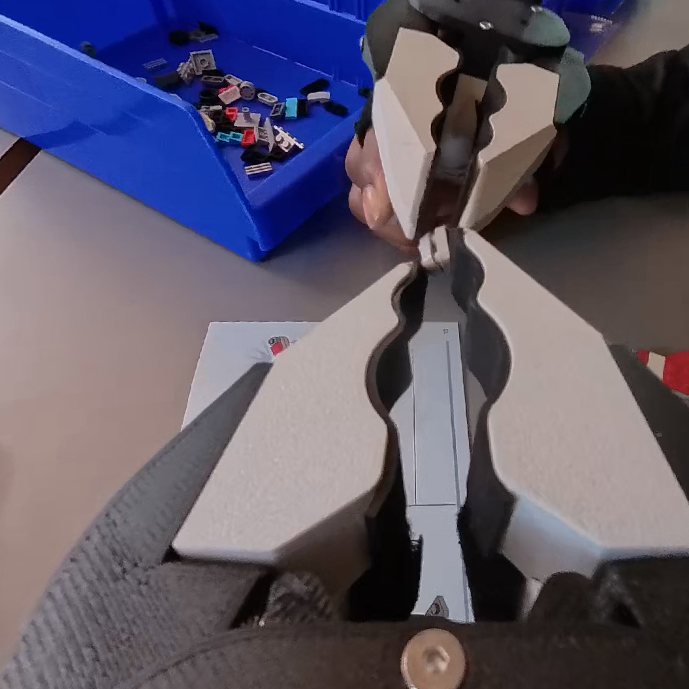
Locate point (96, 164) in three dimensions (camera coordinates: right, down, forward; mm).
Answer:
(-139, -108, 331)

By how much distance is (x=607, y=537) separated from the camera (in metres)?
0.062

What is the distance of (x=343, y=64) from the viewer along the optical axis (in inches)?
15.58

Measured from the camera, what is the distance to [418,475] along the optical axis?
0.225 meters

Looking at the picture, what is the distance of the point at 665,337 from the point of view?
0.826 feet

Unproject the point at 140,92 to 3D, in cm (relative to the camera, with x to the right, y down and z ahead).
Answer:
(-8.0, -10.5, 22.7)

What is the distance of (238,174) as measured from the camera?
1.145 feet

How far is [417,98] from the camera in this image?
0.553 ft

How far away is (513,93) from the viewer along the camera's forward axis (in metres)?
0.179

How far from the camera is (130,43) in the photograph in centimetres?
45.4

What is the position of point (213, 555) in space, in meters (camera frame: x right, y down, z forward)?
(-0.015, 0.025, 0.070)

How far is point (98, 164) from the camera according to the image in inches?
12.96
